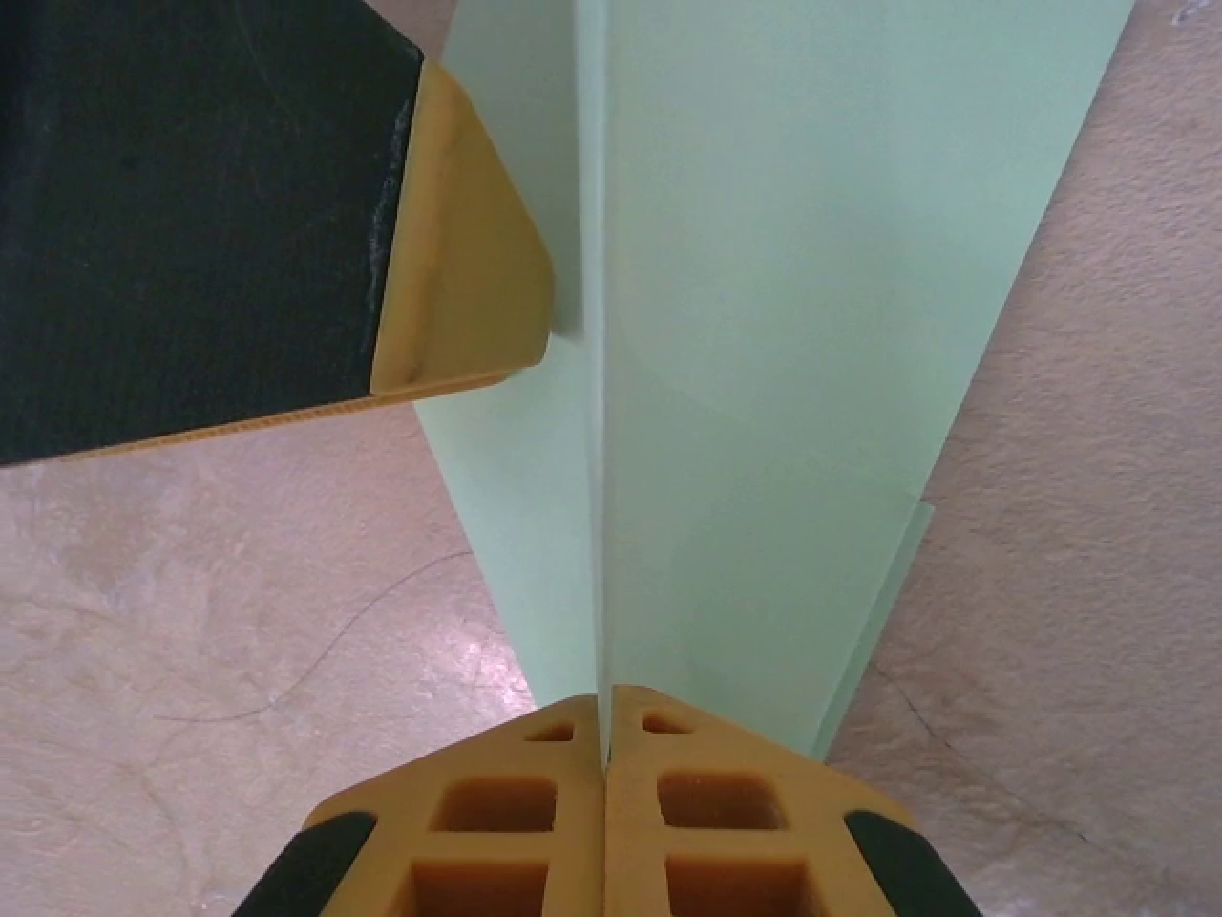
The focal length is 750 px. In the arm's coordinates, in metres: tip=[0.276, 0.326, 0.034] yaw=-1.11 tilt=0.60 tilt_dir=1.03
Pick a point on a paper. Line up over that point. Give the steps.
Paper: at (764, 383)
Where the gripper would land: (661, 682)
Error right in the picture ~ 0.016 m
Error up in the picture ~ 0.044 m
Picture right, in the arm's axes = (cos(yaw), sin(yaw)) = (cos(-1.11), sin(-1.11)) = (0.445, -0.896)
Picture up, in the arm's axes = (-sin(yaw), cos(yaw)) = (0.896, 0.445)
Move = error right * picture right + error up * picture up = 0.016 * (0.445, -0.896) + 0.044 * (0.896, 0.445) = (0.047, 0.005) m
New position = tip + move = (0.276, 0.326) + (0.047, 0.005) = (0.323, 0.331) m
Length of the move = sqrt(0.047**2 + 0.005**2) = 0.047 m
Lined up before moving (within 0.02 m)? 0.047 >= 0.02, so no
